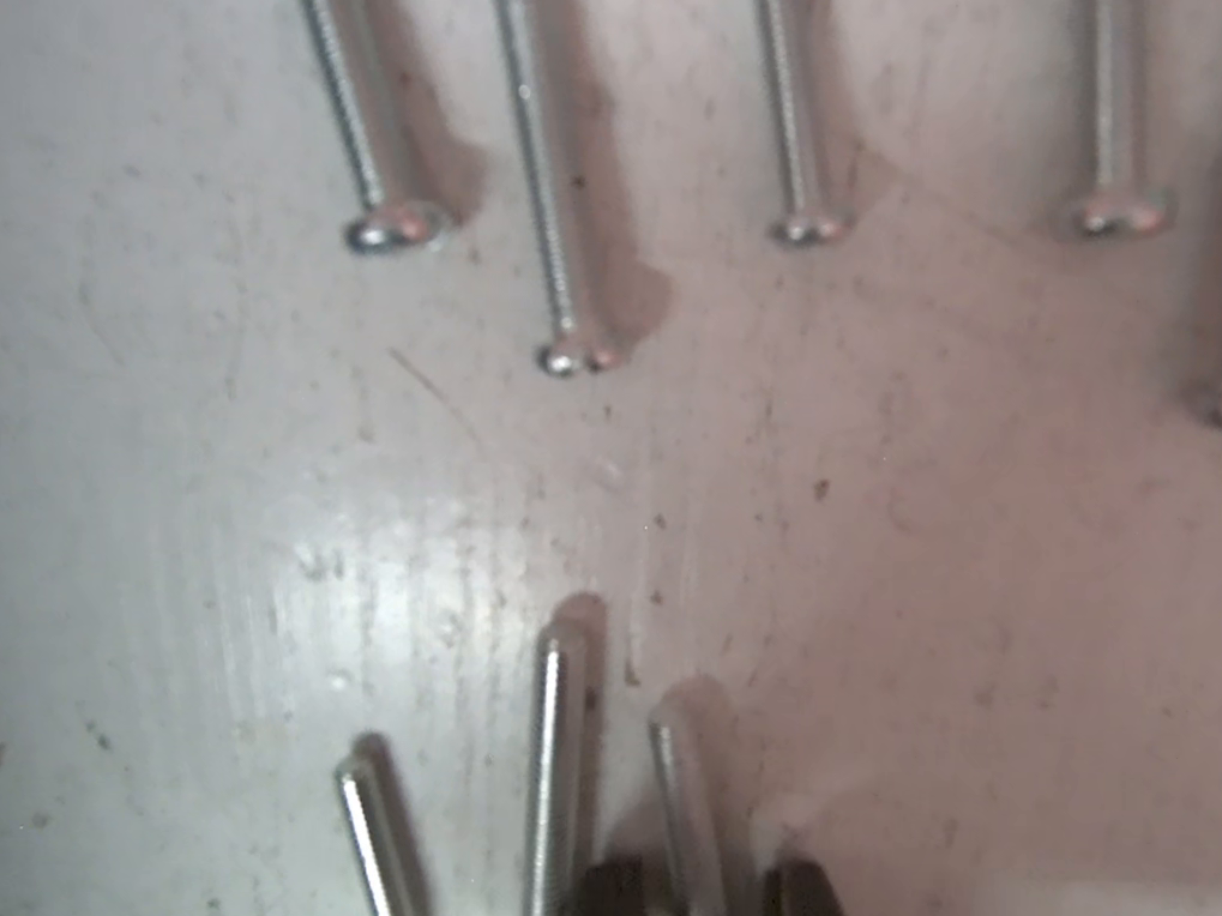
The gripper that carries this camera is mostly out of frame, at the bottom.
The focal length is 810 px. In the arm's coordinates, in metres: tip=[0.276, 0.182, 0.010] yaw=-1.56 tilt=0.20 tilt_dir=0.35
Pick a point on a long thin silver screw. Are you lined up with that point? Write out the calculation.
Long thin silver screw: at (402, 218)
Going straight down, the gripper lands at: (733, 914)
Gap right in the image ≈ -0.030 m
Gap up in the image ≈ 0.074 m
Image right, in the arm's axes = (cos(yaw), sin(yaw)) = (cos(-1.56), sin(-1.56)) = (0.011, -1.000)
Image up, in the arm's axes = (-sin(yaw), cos(yaw)) = (1.000, 0.011)
Move = gap right × image right + gap up × image up = -0.030 × (0.011, -1.000) + 0.074 × (1.000, 0.011) = (0.074, 0.031) m
New position = tip + move = (0.276, 0.182) + (0.074, 0.031) = (0.350, 0.213) m
Length of the move = √(0.074² + 0.031²) = 0.080 m
Lined up (within 0.02 m)? 0.080 ≥ 0.02, so no
